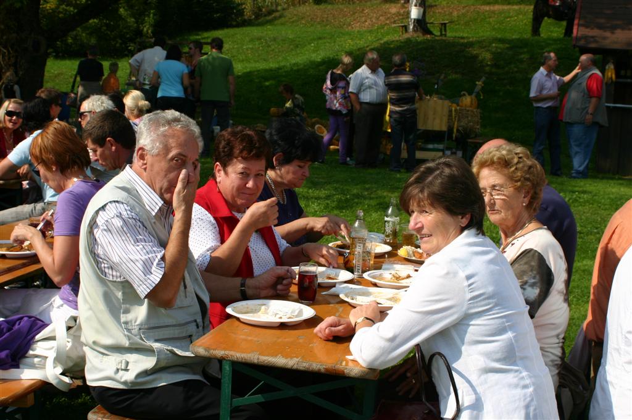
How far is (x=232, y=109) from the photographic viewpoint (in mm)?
18750

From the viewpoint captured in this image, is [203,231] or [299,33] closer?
[203,231]

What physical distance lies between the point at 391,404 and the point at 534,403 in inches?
28.8

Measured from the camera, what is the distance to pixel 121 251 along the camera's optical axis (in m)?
2.57

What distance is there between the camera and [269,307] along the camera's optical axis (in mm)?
2895

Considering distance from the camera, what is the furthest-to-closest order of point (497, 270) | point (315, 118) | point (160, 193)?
point (315, 118)
point (160, 193)
point (497, 270)

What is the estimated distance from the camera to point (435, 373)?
2316mm

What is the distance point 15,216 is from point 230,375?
10.6 ft

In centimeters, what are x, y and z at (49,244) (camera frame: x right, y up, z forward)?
(-157, -21, 397)

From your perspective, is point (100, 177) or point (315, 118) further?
point (315, 118)

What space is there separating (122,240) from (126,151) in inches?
93.5

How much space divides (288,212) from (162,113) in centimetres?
163

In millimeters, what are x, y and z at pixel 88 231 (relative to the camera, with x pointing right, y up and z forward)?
(-888, -83, 2629)

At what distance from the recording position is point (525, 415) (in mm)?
2227

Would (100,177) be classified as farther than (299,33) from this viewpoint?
No

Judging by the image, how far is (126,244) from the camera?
2580 mm

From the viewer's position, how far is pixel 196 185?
283cm

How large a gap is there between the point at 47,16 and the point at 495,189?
27.7m

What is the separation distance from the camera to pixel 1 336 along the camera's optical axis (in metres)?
3.03

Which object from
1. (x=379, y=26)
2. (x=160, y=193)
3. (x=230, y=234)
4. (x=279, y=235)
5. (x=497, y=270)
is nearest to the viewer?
(x=497, y=270)

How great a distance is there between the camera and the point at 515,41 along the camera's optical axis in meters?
22.2

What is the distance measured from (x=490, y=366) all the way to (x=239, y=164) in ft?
5.48

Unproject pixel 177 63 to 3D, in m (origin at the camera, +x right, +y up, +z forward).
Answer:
(-2.59, 2.73, 12.58)
